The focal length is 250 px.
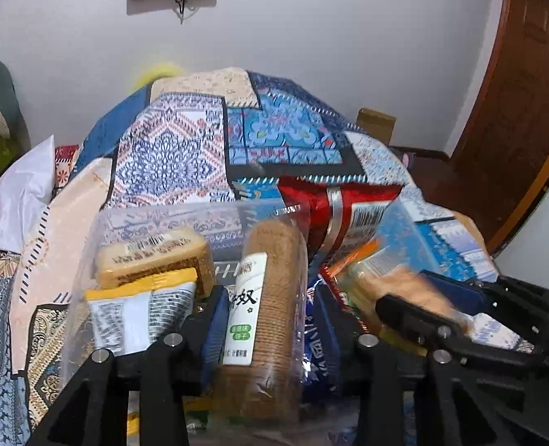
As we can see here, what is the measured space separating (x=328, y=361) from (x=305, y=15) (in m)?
1.341

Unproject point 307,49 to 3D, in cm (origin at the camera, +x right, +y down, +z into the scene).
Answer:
(16.4, -87.3, 105.2)

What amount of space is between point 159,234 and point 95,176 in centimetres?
22.8

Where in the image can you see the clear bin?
[108, 225]

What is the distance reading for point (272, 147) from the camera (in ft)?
1.280

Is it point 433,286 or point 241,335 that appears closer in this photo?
point 241,335

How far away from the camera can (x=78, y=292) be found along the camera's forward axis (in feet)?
0.394

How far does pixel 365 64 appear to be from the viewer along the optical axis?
1.149 m

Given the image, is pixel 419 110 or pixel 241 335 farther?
pixel 419 110

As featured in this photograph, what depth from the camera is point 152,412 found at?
4.6 centimetres

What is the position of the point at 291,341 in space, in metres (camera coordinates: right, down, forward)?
(0.007, 0.052, 0.102)

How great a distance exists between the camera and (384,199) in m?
0.165

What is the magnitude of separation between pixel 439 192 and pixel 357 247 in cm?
173.2

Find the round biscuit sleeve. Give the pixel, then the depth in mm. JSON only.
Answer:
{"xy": [272, 312], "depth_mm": 106}

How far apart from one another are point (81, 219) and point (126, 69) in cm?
108.6

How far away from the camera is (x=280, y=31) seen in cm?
96.0

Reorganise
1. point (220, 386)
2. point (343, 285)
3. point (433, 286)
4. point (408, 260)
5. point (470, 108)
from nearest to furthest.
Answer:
point (220, 386) → point (433, 286) → point (343, 285) → point (408, 260) → point (470, 108)

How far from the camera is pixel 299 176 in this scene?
0.379m

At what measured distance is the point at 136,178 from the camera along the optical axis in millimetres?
313
